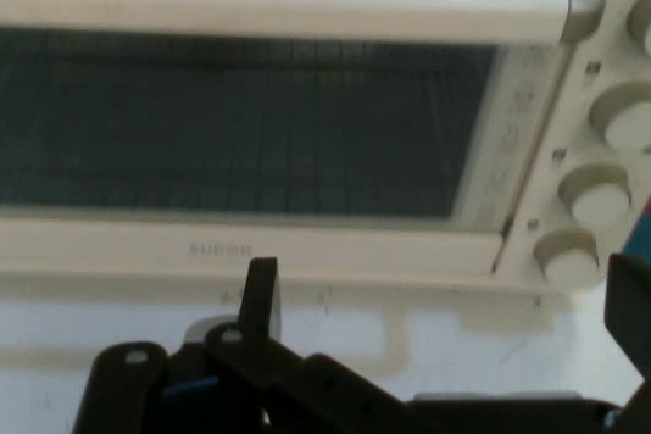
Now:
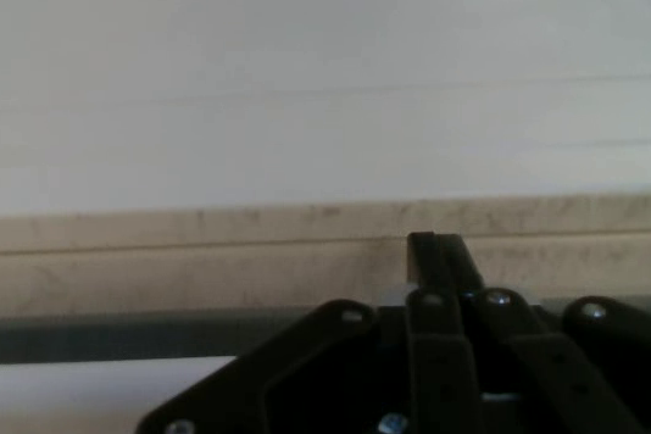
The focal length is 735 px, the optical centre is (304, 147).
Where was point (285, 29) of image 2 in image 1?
out of view
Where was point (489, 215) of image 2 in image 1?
out of view
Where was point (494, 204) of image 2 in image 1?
out of view
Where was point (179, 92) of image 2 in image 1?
out of view
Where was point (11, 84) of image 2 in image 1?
out of view
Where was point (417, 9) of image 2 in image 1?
out of view
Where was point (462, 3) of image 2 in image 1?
out of view
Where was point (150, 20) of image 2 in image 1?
out of view
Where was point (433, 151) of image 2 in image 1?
out of view
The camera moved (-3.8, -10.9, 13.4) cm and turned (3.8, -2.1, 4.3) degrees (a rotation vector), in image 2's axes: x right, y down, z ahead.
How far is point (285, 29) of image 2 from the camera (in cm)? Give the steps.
In image 1: out of view, so can't triangulate
Estimated depth ≈ 30.8 cm
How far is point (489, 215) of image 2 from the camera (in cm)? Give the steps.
In image 1: out of view, so can't triangulate
Estimated depth ≈ 22.2 cm
